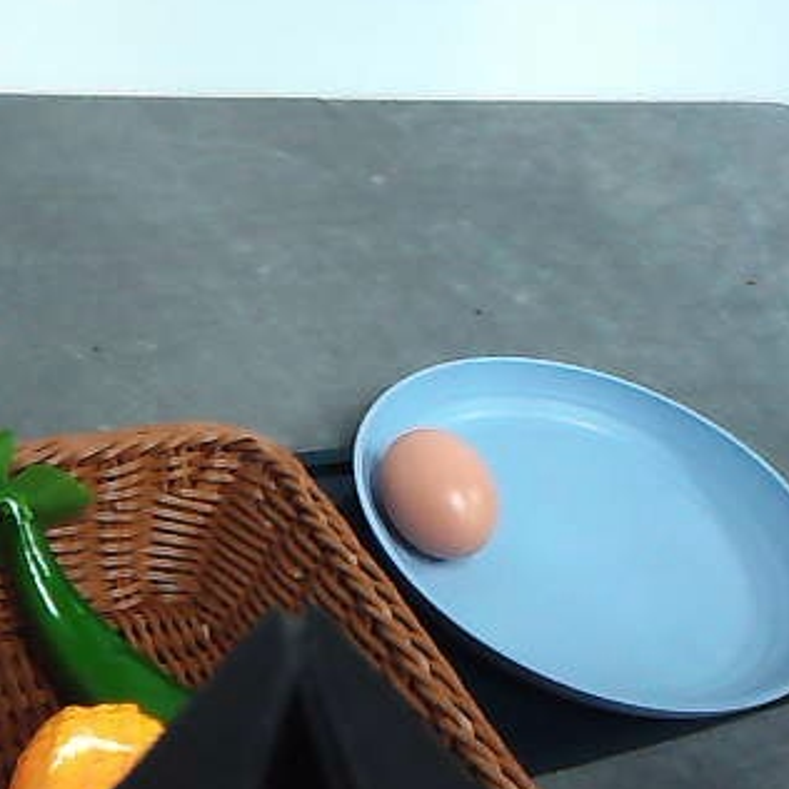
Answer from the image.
If you faced the camera, which of your ears, right or left, would be nearer to the plate seen at (657, 578)?
1) left 2) right

1

If you covered the half of the photo that doesn't show the part of the basket seen at (208, 533), which half would stay visible, right or left?
1) left 2) right

1

